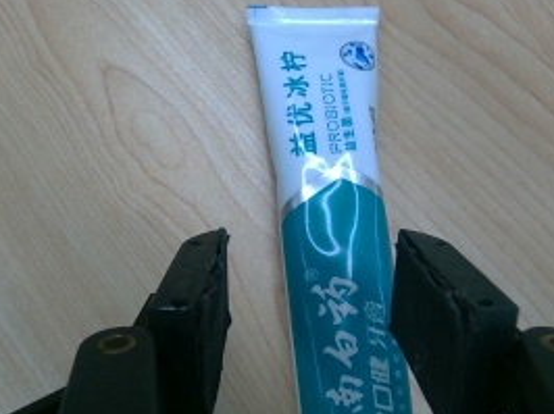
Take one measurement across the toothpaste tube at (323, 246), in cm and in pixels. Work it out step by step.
True size ~ 3.1 cm
Opposite edges: (285, 250), (388, 241)
Size in the image = sqrt((388 - 285)**2 + (250 - 241)**2) = 103 px
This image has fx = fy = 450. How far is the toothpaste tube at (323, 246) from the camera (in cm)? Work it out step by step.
Distance = focal length * true size / size in the image = 450 * 3.1 / 103 = 13.5 cm
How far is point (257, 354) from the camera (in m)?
0.15
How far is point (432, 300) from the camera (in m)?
0.08
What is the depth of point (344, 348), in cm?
12.3
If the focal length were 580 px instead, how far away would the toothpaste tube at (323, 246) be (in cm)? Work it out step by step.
Distance = focal length * true size / size in the image = 580 * 3.1 / 103 = 17.5 cm
